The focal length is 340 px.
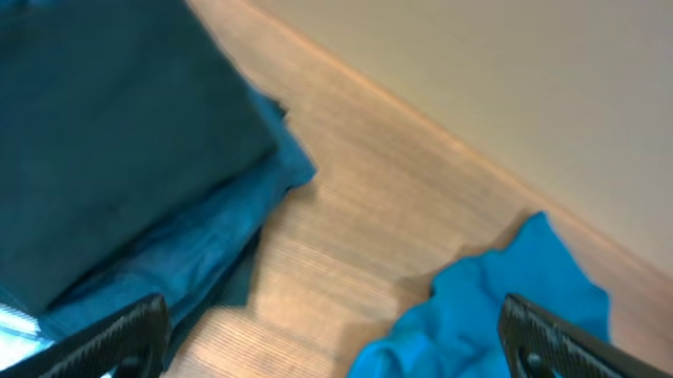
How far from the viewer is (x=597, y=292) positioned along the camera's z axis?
1.536ft

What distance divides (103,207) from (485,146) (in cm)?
45.5

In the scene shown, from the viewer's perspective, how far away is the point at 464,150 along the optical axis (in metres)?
0.488

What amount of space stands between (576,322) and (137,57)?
56.9cm

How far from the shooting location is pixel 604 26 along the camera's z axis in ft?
0.982

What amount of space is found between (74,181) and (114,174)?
0.78 inches

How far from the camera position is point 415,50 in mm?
398

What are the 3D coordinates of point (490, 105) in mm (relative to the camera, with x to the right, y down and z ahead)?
(189, -104, 420)

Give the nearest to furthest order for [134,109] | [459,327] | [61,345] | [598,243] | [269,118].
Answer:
[61,345], [134,109], [269,118], [459,327], [598,243]

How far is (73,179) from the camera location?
0.194 m

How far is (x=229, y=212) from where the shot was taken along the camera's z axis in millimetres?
268

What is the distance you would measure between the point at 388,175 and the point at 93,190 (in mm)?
307

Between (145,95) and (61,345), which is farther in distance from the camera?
(145,95)

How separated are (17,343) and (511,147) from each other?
0.533 metres

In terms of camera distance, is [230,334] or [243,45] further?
[243,45]

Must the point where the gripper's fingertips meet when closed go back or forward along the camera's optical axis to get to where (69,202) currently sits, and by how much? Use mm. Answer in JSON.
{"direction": "forward", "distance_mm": 97}

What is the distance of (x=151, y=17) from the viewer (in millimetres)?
217

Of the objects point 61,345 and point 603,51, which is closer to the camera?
point 61,345

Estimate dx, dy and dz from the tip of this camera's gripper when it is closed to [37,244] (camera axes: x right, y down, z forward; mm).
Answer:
(-163, -4, 89)

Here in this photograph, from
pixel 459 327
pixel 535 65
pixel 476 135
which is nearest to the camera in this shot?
pixel 535 65

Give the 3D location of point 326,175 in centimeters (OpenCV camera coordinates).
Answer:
(-1.3, -1.6, 39.3)

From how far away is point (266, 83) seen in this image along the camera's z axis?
0.402 m

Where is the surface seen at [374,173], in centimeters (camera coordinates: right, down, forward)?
(4.6, -1.9, 41.7)

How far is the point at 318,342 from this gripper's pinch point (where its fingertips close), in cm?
26.2

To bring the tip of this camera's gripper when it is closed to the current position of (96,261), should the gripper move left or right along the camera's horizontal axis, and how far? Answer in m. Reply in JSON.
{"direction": "left", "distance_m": 0.141}

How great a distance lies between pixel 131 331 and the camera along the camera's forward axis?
0.256 ft

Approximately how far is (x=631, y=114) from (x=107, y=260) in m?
0.496
